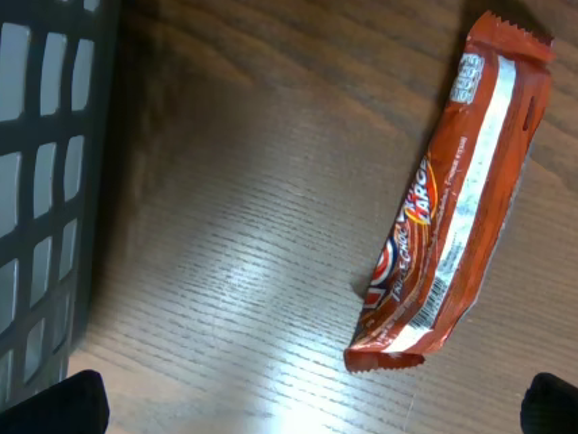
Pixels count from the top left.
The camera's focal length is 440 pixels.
Q: gripper has to go left to reach the candy bar @ (457, 202)?
(A) No
(B) Yes
A: A
Q: What forward distance along the tool axis separates the fingertips from the candy bar @ (457, 202)?
(A) 4.0 cm
(B) 6.6 cm
(C) 18.3 cm
(D) 11.0 cm
A: D
Q: Based on the wrist camera, what up or down move of the end effector aligns it with the candy bar @ (457, 202), in cm?
A: 0.3 cm up
